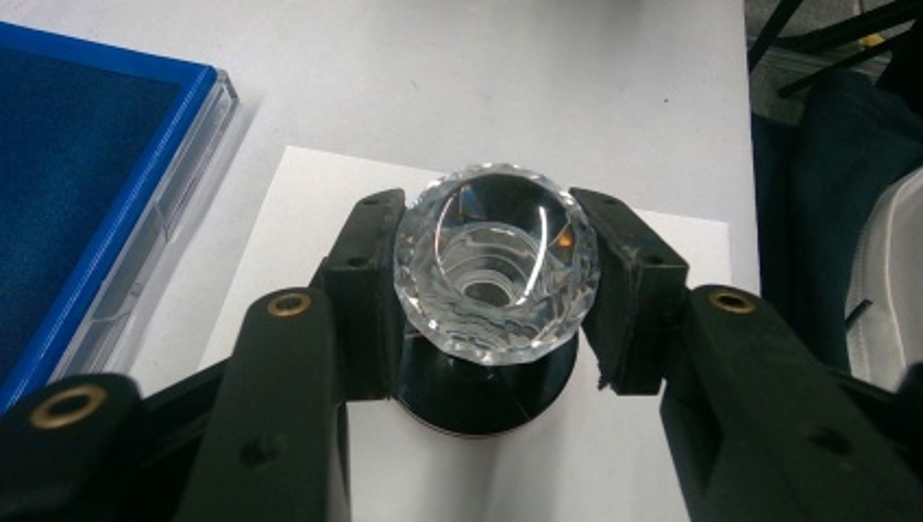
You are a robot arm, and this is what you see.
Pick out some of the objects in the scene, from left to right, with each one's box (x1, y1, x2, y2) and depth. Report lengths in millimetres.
- blue display case: [0, 24, 237, 413], 136 mm
- white paper sheet: [200, 148, 731, 522], 126 mm

